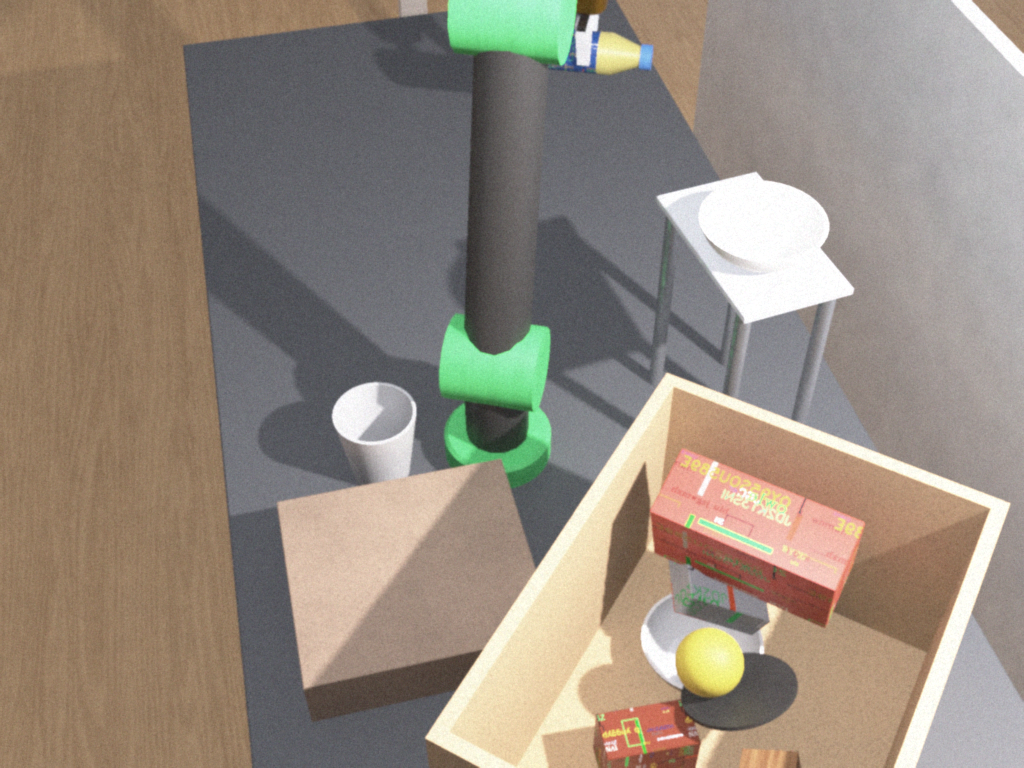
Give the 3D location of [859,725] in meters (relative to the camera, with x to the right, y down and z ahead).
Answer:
(0.307, 0.302, 1.087)

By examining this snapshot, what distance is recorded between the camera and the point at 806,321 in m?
1.884

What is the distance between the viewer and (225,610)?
2.079 meters

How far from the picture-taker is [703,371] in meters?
1.393

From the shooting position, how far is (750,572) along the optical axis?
1.024 metres

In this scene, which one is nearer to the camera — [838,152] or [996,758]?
[996,758]

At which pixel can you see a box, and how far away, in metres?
[754, 537], 0.996 metres

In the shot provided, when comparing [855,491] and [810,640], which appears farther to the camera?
[810,640]

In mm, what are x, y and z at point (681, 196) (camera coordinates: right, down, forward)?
(167, -185, 1209)

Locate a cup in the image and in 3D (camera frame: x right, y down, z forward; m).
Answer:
[376,423], at (-0.142, 0.042, 1.292)

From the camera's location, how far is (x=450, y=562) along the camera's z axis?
3.746 feet

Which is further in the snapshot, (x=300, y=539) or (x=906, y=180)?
(x=906, y=180)

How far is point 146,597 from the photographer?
2098 mm

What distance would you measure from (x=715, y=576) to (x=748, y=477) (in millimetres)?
106

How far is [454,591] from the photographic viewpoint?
1120 mm

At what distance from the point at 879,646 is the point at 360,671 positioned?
479mm

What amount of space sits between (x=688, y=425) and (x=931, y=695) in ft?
1.070

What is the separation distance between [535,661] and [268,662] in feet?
0.945

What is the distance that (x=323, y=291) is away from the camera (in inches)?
58.71
